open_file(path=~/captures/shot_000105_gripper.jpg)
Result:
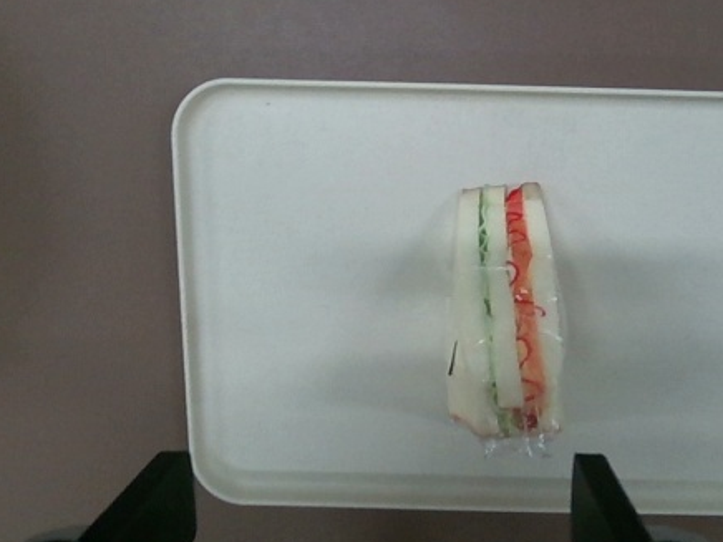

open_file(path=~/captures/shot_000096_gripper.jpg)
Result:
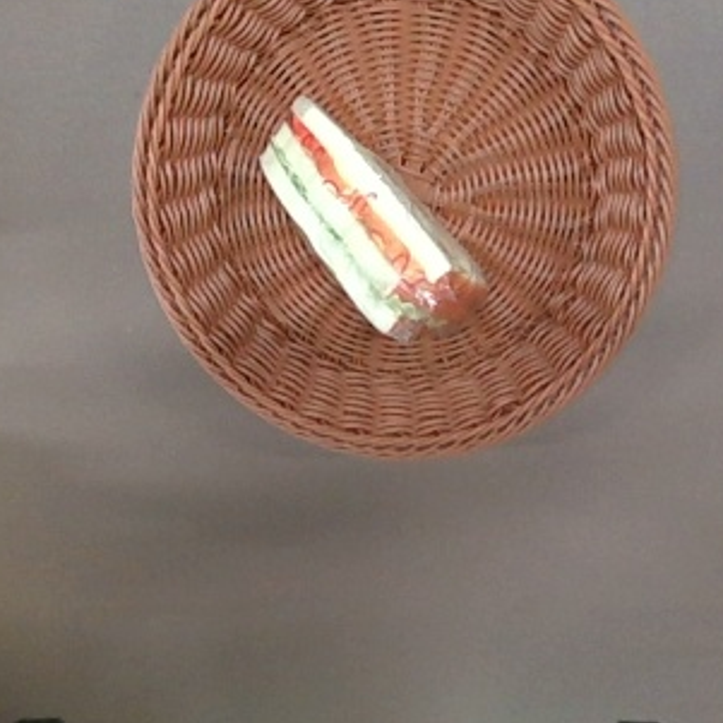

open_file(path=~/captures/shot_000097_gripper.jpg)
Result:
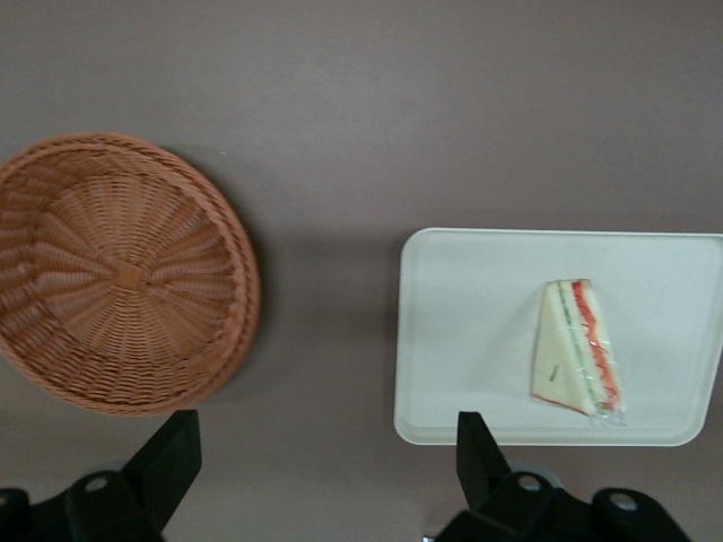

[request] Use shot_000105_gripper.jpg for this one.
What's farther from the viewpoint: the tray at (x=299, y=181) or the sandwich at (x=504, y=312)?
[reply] the tray
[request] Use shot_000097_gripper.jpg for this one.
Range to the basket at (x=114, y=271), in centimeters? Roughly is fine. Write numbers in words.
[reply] forty-eight centimetres
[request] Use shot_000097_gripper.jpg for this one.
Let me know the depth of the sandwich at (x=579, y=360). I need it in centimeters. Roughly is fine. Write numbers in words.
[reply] forty-four centimetres
